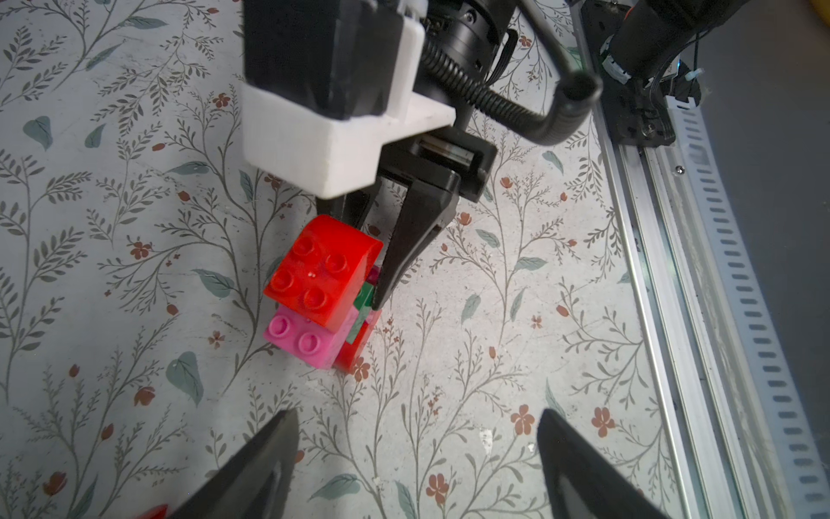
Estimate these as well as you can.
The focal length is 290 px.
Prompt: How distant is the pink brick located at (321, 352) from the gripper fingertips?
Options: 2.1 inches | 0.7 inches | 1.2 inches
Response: 2.1 inches

